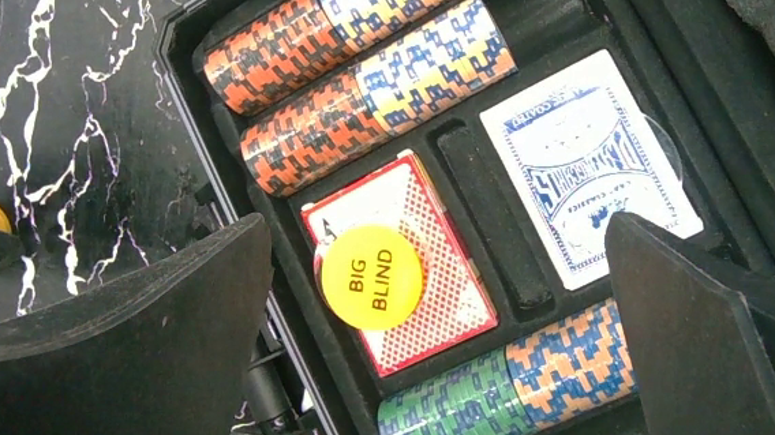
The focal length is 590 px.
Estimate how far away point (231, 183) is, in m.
0.28
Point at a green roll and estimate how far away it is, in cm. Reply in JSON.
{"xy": [502, 394], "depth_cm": 25.4}
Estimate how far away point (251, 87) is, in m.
0.28
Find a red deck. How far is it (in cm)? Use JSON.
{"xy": [441, 285], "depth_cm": 27.8}
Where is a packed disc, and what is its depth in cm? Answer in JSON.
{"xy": [371, 276], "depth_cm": 27.2}
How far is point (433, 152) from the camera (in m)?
0.29
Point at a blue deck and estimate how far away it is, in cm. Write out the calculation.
Location: (584, 162)
Endpoints: (522, 204), (655, 137)
Size in the image = sqrt((655 - 522)^2 + (204 - 137)^2) = 149 px
Physical size: about 6.6 cm
Depth = focal length * physical size / size in the image = 590 * 6.6 / 149 = 26.1 cm
